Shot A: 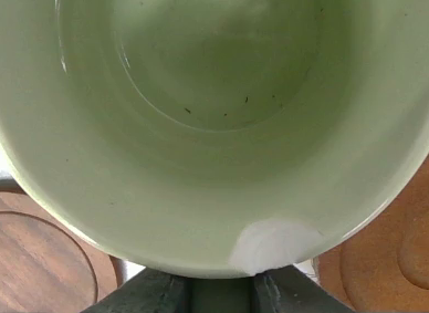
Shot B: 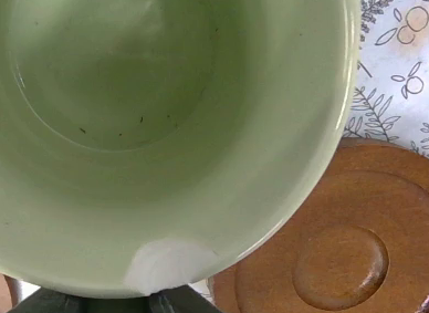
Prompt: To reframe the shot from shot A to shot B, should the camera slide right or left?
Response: right

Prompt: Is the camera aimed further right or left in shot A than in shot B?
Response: left

